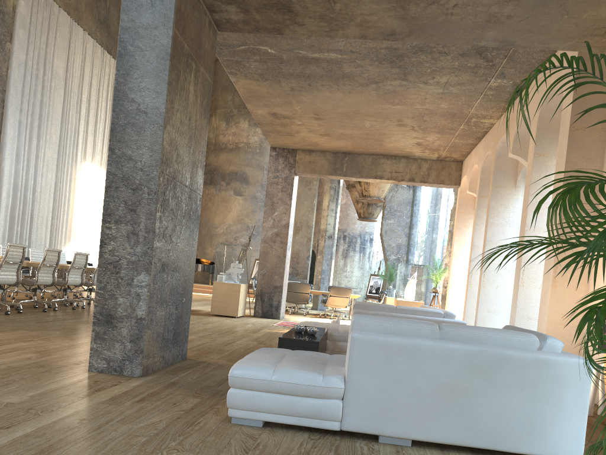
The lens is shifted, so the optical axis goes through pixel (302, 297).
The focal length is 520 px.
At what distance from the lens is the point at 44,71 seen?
51.9 ft

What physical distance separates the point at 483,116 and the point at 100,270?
22.3ft

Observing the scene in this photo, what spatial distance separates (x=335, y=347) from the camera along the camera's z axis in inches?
248

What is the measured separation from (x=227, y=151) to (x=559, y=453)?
24547 mm

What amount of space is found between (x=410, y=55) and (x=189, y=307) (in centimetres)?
422

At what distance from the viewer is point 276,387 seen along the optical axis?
3.03 meters

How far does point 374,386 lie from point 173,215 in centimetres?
244

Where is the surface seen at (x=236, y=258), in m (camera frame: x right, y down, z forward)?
(-5.70, -3.36, 44.54)

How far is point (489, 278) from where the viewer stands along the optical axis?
336 inches

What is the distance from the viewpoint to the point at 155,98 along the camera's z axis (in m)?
4.07

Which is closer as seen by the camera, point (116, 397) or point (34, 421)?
point (34, 421)

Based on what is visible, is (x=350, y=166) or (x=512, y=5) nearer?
(x=512, y=5)

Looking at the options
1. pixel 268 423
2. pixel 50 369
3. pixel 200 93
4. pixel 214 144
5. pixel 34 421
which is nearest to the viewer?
pixel 34 421

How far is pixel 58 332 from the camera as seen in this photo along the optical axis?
6199 mm

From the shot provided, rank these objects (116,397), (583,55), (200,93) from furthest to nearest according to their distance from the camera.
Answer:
1. (583,55)
2. (200,93)
3. (116,397)

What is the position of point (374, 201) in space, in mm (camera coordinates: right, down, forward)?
(2250, -3024, 16272)

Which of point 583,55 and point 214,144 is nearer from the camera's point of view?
point 583,55

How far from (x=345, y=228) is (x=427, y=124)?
15844 millimetres

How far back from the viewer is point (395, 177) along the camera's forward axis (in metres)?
11.5

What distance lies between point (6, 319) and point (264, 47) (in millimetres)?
4912

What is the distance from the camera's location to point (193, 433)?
283 cm

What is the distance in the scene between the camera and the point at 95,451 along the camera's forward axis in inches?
94.8

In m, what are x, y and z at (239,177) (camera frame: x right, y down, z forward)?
(-3.08, -5.88, 25.41)
